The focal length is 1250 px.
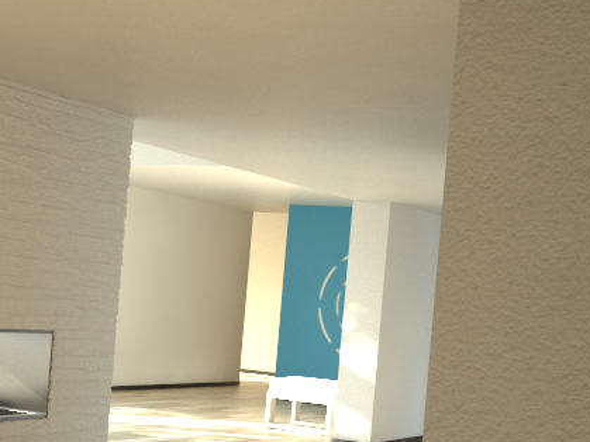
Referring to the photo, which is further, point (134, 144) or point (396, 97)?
point (134, 144)

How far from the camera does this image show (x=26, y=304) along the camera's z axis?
5491 millimetres

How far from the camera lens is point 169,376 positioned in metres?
14.1

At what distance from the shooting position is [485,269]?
5.29 feet

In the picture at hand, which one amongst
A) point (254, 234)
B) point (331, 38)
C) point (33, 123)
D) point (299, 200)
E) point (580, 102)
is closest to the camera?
point (580, 102)

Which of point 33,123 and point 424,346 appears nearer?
point 33,123

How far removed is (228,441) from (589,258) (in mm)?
8136

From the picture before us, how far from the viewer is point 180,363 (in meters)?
14.4

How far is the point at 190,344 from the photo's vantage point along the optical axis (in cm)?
1453

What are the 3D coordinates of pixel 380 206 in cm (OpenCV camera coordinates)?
(67, -11, 991)

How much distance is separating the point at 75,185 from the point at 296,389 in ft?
17.1

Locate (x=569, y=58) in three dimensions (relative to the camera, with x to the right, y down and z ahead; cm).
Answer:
(34, -20, 159)

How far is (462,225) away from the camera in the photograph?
1.63 meters

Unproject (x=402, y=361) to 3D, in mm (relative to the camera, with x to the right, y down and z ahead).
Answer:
(872, 1150, 10274)

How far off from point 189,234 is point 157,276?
0.81m

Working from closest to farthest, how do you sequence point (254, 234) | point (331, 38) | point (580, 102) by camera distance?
point (580, 102) → point (331, 38) → point (254, 234)

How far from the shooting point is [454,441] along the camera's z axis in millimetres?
1607

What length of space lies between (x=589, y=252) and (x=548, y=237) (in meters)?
0.05

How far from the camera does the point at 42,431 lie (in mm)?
5637

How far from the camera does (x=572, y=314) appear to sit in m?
1.56

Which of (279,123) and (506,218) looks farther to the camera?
(279,123)

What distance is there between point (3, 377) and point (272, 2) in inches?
113

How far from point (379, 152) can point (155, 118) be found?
134 centimetres
